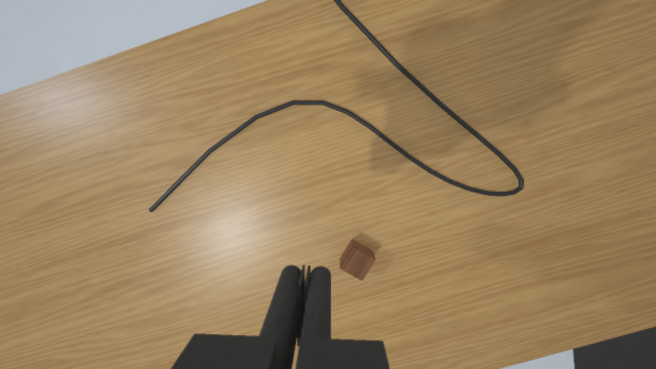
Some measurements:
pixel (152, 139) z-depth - 242 millimeters.
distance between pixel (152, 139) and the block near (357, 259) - 171 millimeters.
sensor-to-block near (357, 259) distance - 235 millimeters.
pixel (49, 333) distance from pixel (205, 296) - 131 millimeters.
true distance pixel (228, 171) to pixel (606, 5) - 283 millimeters.
